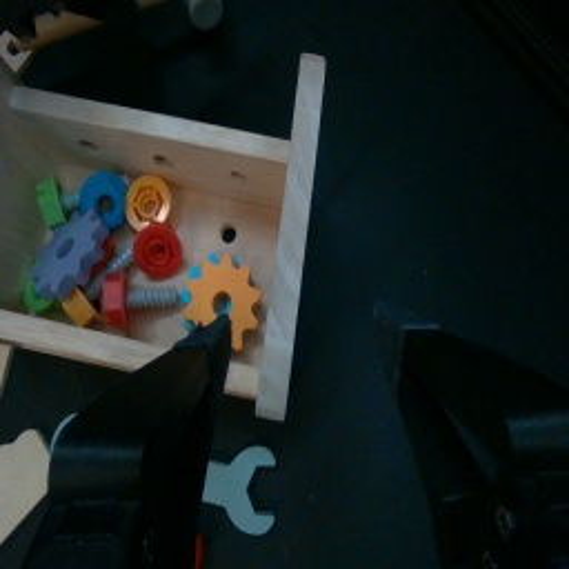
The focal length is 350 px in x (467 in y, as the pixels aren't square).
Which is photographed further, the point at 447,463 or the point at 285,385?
the point at 285,385

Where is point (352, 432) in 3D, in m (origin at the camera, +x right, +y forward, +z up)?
(0.051, 0.260, -0.082)

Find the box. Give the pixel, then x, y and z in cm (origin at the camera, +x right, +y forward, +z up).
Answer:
(296, 223), at (0.6, 16.5, 2.2)

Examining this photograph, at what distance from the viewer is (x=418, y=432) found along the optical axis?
11.3 centimetres

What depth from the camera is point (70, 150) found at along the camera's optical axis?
242mm

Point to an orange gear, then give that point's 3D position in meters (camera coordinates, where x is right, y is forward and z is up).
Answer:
[218,294], at (-0.048, 0.256, -0.005)

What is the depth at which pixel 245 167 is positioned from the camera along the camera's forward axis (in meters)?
0.227

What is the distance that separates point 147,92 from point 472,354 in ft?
0.945

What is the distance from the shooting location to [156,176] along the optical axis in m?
0.255

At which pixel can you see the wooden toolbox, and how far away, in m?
[296, 201], 0.166 m

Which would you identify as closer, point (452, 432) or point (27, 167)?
point (452, 432)

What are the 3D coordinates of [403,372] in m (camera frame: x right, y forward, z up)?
(0.042, 0.123, -0.023)

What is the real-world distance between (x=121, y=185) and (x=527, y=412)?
10.08 inches

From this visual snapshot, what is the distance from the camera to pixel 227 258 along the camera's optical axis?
25.6 centimetres

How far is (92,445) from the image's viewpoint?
0.233ft

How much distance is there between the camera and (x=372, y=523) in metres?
0.252

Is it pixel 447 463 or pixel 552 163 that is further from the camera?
pixel 552 163

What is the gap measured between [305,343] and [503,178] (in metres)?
0.196

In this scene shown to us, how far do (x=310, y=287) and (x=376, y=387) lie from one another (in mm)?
76

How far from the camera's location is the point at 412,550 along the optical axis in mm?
251
